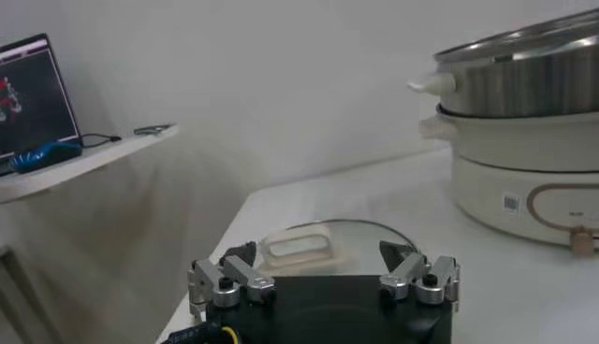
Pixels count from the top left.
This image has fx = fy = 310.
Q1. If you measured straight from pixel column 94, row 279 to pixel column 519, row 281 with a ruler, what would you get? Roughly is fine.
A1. 1.14 metres

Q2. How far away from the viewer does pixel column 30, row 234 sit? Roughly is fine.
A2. 0.96 metres

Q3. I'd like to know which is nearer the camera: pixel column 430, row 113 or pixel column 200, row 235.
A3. Pixel column 430, row 113

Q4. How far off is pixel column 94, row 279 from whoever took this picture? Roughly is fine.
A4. 0.99 metres

